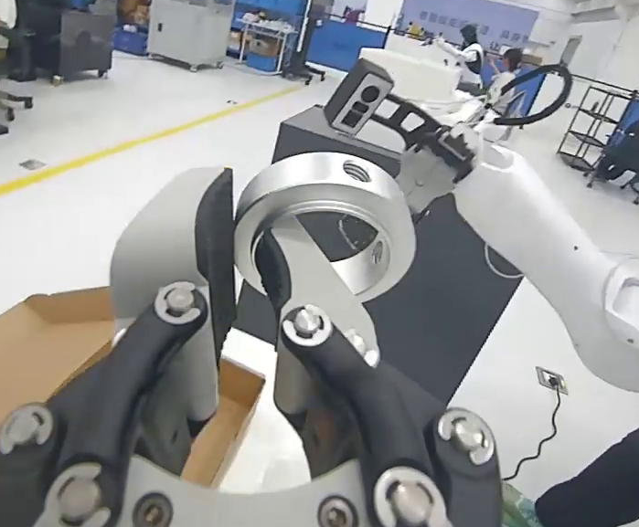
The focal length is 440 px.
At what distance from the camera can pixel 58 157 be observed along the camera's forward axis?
261.2cm

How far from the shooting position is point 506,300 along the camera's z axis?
1271 millimetres

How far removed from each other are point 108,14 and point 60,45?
0.901 meters

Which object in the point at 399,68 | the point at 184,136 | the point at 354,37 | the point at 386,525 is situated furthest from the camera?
the point at 354,37

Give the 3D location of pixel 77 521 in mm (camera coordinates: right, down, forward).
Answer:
(-32, 34, 56)

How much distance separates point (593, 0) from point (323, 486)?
883.3 cm

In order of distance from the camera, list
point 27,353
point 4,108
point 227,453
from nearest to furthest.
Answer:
point 227,453 < point 27,353 < point 4,108

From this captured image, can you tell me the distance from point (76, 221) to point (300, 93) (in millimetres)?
4253

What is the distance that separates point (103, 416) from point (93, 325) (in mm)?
658

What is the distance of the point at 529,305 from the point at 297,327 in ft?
9.342

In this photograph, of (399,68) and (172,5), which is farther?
(172,5)

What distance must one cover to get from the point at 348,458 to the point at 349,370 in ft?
0.047

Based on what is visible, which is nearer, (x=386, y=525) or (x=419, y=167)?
(x=386, y=525)

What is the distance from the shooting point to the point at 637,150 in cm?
499.7

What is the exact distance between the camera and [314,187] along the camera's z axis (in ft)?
0.358

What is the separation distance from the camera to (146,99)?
410.6 centimetres

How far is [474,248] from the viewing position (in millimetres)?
1215

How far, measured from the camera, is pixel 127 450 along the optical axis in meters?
0.066

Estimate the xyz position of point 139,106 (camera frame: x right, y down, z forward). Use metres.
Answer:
(-1.712, -1.502, 3.861)

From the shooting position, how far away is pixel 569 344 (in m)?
2.454

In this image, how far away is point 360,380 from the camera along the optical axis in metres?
0.083

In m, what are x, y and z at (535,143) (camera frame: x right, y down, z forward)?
(2.797, -1.566, 5.984)

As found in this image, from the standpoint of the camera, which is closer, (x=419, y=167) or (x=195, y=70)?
(x=419, y=167)
